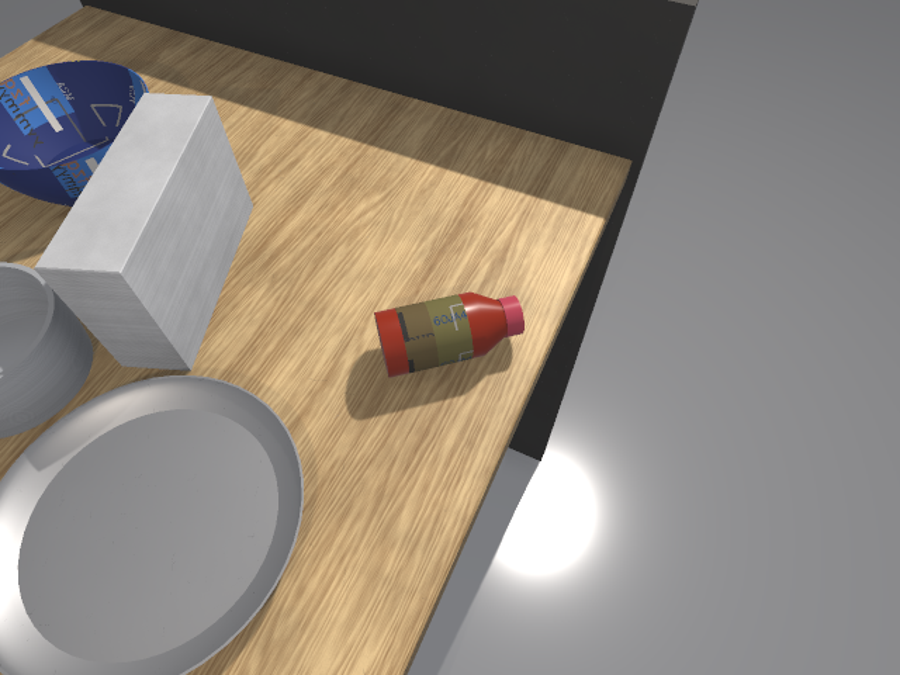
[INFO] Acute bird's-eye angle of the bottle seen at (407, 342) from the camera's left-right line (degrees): 15
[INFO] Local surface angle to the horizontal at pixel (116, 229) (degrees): 0
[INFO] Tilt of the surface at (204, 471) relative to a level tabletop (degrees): 0
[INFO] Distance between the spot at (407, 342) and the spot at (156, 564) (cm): 20.9
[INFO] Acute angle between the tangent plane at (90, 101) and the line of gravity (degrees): 26
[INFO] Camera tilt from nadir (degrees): 34
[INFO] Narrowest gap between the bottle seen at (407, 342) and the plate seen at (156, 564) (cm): 7.8
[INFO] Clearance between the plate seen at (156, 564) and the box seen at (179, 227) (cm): 1.5
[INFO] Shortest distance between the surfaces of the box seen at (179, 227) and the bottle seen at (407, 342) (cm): 13.7
